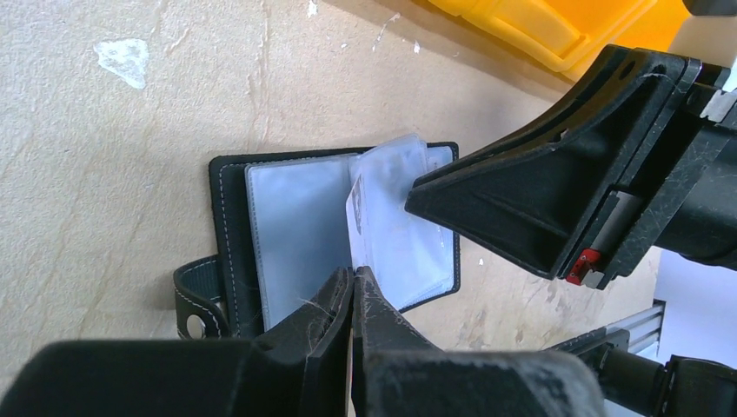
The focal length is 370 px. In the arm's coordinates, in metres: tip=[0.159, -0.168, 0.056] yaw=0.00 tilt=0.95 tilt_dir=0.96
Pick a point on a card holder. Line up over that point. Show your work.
Card holder: at (229, 267)
Where the gripper would land: (306, 257)
Gap right in the image ≈ -0.035 m
Gap up in the image ≈ 0.000 m
Image right, in the arm's axes = (cos(yaw), sin(yaw)) = (cos(0.00), sin(0.00)) = (1.000, 0.000)
Image up, in the arm's axes = (-sin(yaw), cos(yaw)) = (0.000, 1.000)
Move = gap right · image right + gap up · image up = -0.035 · (1.000, 0.000) + 0.000 · (0.000, 1.000) = (-0.035, 0.000) m
Target = tip + move = (0.159, -0.168) + (-0.035, 0.000) = (0.124, -0.168) m
Length of the move = √((-0.035)² + 0.000²) = 0.035 m
Lined up before moving (within 0.02 m)? 0.035 ≥ 0.02, so no
